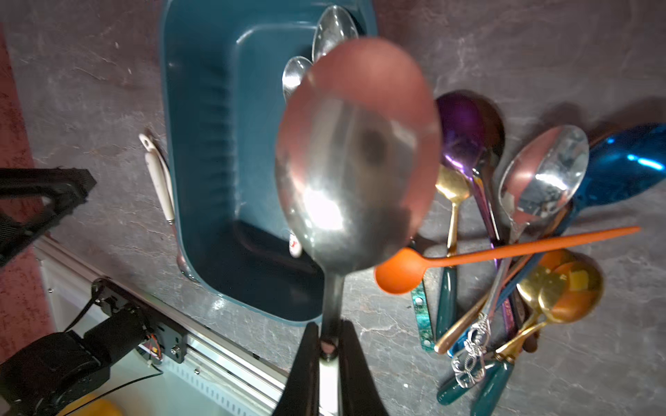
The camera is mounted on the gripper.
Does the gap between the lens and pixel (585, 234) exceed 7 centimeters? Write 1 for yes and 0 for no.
1
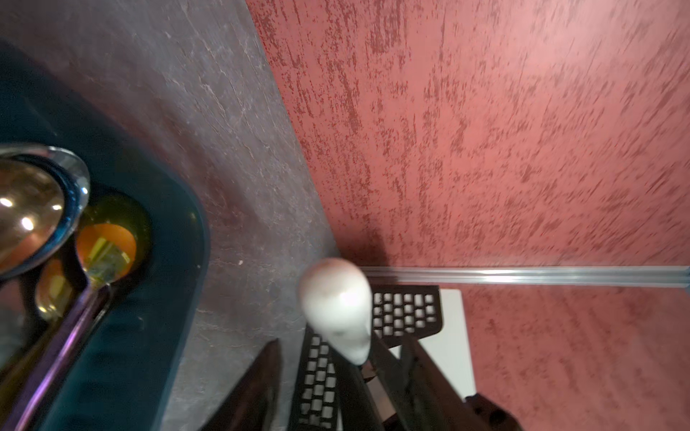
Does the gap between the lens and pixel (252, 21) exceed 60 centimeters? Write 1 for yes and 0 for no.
0
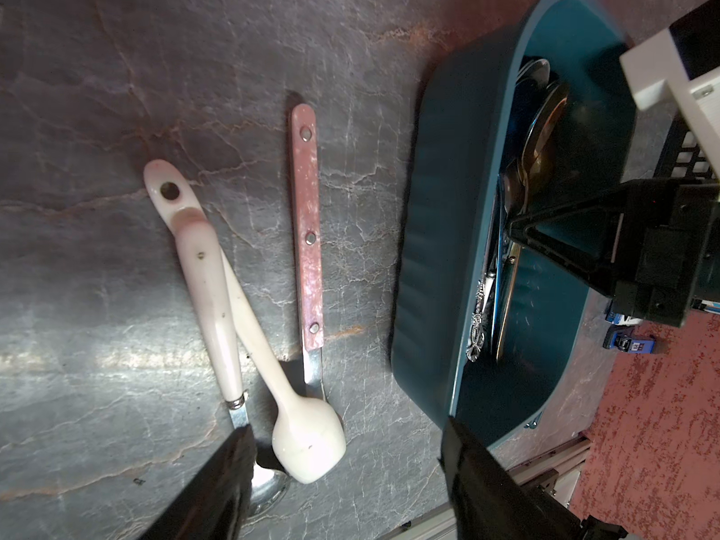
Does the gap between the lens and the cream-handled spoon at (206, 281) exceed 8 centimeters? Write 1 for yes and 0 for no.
1
